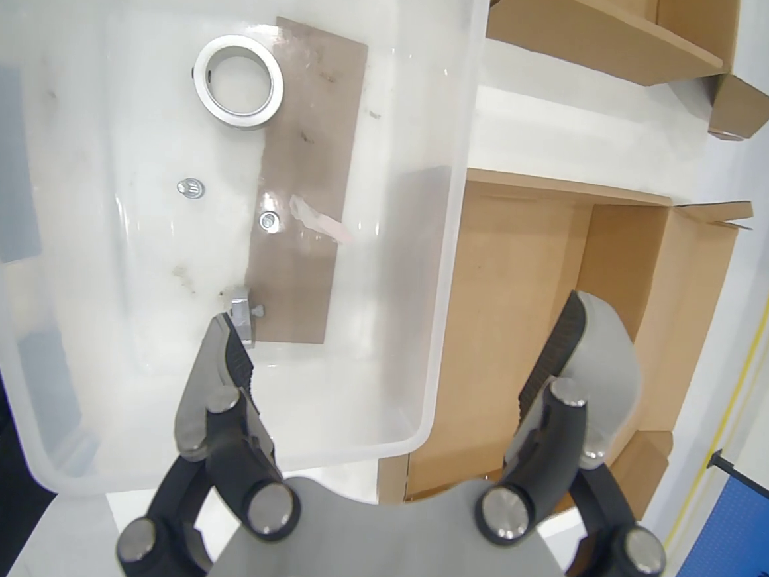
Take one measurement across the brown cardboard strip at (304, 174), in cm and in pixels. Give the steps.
True span ≈ 21.5 cm
Opposite edges: (284, 341), (322, 31)
Apparent span = √((322 - 284)² + (341 - 31)²) = 312 px
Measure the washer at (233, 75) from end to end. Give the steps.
True span ≈ 5.3 cm
Opposite edges: (205, 46), (273, 115)
Apparent span = √((273 - 205)² + (115 - 46)²) = 97 px
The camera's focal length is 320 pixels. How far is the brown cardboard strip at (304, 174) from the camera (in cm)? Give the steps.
Depth = focal length · true span / apparent span = 320 · 21.5 / 312 = 22.1 cm
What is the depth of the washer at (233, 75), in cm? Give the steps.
Depth = focal length · true span / apparent span = 320 · 5.3 / 97 = 17.5 cm
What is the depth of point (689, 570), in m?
2.37
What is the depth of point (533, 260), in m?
0.30
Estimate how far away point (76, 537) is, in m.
1.02
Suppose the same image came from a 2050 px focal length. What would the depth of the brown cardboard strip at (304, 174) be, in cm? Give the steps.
Depth = focal length · true span / apparent span = 2050 · 21.5 / 312 = 141.3 cm
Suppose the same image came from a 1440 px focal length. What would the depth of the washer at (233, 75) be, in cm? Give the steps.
Depth = focal length · true span / apparent span = 1440 · 5.3 / 97 = 78.7 cm
